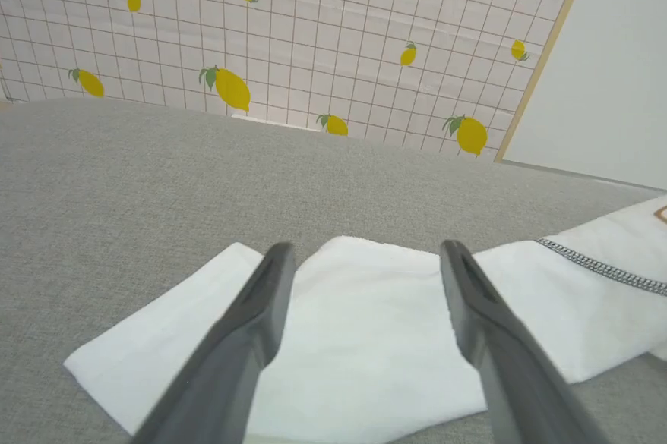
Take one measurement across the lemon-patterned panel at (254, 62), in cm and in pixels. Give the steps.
Physical span ≈ 125.9 cm
Edge pixels: (0, 62), (536, 62)
Span in the image = 536 - 0 = 536 px
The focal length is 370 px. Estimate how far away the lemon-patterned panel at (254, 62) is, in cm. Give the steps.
Depth = focal length · physical span / span in the image = 370 · 125.9 / 536 = 86.9 cm
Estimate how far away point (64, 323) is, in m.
0.19
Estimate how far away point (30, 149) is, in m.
0.31
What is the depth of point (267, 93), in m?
0.89
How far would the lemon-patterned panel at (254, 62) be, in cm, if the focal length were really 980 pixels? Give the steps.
Depth = focal length · physical span / span in the image = 980 · 125.9 / 536 = 230.2 cm
